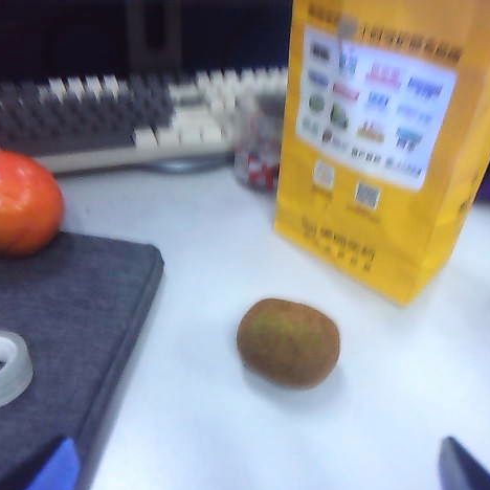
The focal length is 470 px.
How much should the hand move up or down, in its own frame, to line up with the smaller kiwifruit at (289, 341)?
You'd move 115 mm down.
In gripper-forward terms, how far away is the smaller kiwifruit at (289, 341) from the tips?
170 mm in the pointing direction.
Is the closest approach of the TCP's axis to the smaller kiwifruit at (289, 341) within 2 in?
No.
